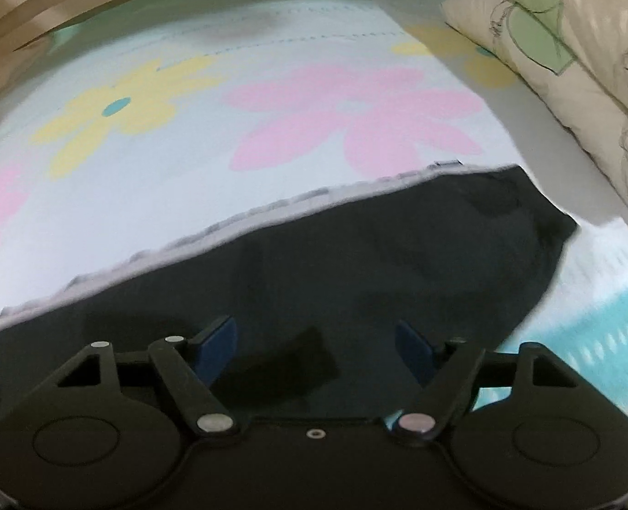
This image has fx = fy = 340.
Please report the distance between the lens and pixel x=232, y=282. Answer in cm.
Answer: roughly 24.8 centimeters
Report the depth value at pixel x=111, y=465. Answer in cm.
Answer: roughly 4.1 centimeters
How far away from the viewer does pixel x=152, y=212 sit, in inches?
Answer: roughly 12.6 inches
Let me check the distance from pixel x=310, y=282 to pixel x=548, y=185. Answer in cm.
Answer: roughly 28.5 centimeters
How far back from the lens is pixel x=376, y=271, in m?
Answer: roughly 0.257 meters
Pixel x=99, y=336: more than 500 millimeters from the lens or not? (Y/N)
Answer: N
